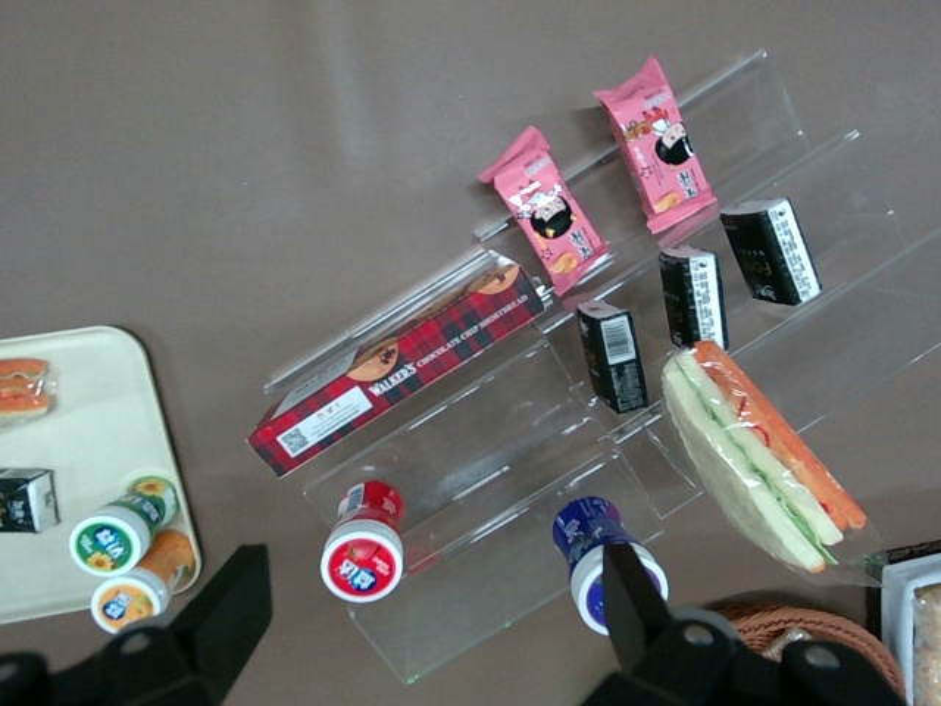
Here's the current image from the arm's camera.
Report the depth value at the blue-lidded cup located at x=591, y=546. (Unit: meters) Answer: That's 0.348 m.
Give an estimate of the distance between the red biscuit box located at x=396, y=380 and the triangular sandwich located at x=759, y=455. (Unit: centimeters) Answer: Approximately 24.5 cm.
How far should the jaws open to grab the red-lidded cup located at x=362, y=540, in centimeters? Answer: It's about 5.1 cm across.
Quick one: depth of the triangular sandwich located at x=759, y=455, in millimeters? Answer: Roughly 340 mm.
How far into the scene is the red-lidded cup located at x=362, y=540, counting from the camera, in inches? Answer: Its depth is about 14.8 in.
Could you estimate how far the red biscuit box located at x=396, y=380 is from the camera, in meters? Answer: That's 0.415 m.
